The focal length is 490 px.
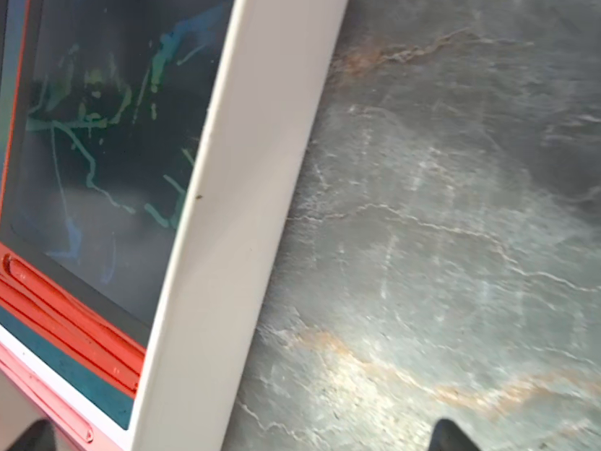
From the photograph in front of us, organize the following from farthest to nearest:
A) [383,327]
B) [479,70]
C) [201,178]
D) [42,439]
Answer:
[383,327] > [479,70] > [201,178] > [42,439]

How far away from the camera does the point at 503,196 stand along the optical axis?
0.16m

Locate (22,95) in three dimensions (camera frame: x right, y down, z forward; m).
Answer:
(-0.136, -0.060, 0.219)

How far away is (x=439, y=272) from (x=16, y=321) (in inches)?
8.39

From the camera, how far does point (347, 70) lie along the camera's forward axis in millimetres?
174

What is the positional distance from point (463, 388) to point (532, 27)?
10.8cm

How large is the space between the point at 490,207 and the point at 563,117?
0.103 feet

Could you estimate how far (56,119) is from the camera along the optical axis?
209 millimetres

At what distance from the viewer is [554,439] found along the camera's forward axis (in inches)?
6.46

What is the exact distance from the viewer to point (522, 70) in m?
0.15

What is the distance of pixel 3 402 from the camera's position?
0.827ft

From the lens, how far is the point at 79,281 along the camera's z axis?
8.65 inches

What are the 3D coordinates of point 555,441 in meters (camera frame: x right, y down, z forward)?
(0.075, 0.059, 0.164)

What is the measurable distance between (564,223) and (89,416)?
0.21 m

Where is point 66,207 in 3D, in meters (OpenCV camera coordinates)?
(-0.109, -0.008, 0.215)

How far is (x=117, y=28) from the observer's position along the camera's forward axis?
185 mm

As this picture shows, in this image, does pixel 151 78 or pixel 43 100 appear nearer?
pixel 151 78

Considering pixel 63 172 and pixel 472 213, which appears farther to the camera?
pixel 63 172

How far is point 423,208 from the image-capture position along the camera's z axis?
0.17 meters

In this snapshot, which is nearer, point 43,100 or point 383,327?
point 383,327

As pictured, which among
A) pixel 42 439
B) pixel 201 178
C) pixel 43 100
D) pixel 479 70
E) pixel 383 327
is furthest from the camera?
pixel 43 100

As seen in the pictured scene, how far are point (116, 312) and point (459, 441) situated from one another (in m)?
0.16

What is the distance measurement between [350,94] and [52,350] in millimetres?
187
